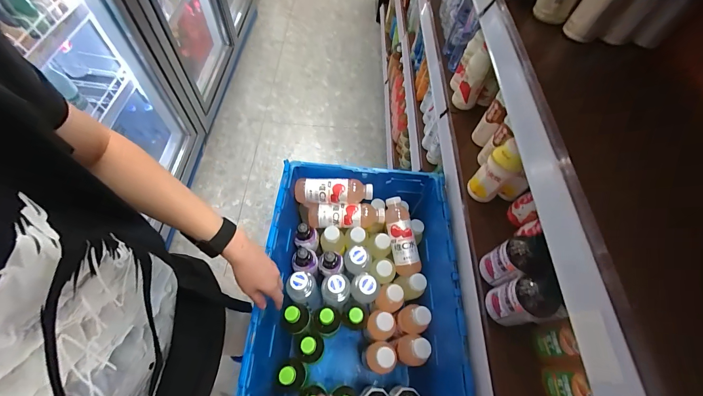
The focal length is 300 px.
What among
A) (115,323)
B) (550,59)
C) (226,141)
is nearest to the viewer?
(115,323)

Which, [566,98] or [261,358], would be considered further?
[566,98]

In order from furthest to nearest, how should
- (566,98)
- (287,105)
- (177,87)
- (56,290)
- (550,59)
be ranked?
1. (287,105)
2. (177,87)
3. (566,98)
4. (550,59)
5. (56,290)

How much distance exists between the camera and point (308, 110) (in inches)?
77.14

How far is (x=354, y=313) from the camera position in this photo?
2.145 feet

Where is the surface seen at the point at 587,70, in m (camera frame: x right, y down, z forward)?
(0.521, -0.281, 0.656)

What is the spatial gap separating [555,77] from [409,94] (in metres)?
0.843

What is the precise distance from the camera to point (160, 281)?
333mm

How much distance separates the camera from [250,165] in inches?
65.18

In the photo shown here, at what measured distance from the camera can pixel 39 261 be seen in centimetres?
20.4

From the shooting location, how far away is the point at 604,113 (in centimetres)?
78.1

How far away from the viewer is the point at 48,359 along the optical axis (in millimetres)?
216

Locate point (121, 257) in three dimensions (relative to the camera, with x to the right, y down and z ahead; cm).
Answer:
(-21.8, 5.6, 28.1)

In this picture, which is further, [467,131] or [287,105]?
[287,105]

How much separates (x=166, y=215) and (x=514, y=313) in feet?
1.891

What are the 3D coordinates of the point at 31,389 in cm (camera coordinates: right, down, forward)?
(-21.6, 12.9, 20.0)

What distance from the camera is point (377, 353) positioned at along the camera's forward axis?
62.8 cm

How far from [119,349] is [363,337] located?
63.6 cm

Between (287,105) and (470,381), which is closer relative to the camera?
(470,381)

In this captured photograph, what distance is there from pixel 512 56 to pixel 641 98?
0.341 metres

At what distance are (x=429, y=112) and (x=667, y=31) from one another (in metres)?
0.712

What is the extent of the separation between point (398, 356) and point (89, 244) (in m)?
0.655

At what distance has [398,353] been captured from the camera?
2.302 feet
